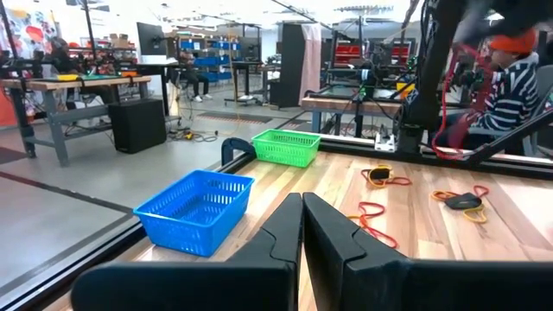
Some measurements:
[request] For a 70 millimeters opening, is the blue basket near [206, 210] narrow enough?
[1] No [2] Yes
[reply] 1
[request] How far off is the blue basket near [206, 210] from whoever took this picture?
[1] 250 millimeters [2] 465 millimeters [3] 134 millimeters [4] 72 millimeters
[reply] 2
